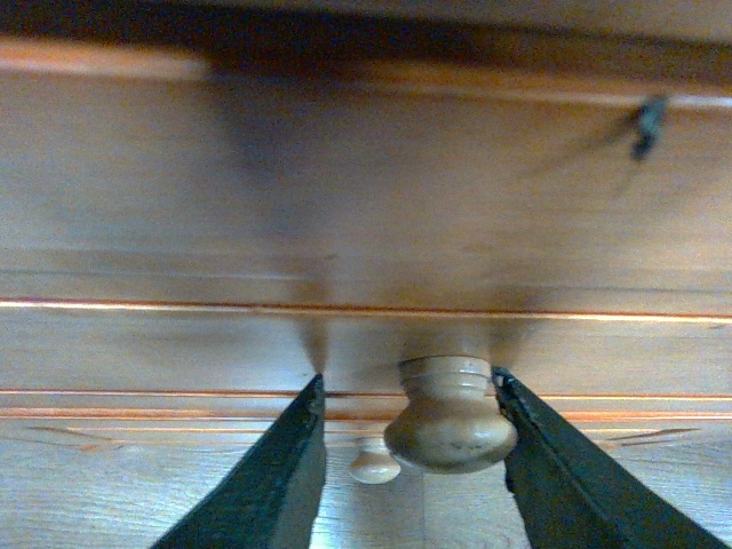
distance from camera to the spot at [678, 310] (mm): 67
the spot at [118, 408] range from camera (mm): 133
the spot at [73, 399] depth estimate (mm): 120
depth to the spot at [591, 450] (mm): 72
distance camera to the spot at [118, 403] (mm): 125
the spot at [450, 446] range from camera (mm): 79
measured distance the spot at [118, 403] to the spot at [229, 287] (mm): 87
